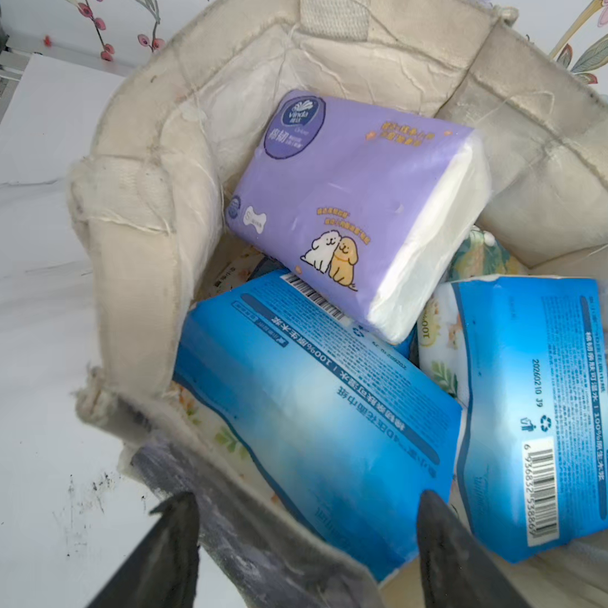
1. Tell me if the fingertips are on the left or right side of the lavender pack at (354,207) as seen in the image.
left
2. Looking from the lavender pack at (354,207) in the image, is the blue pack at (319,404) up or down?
down
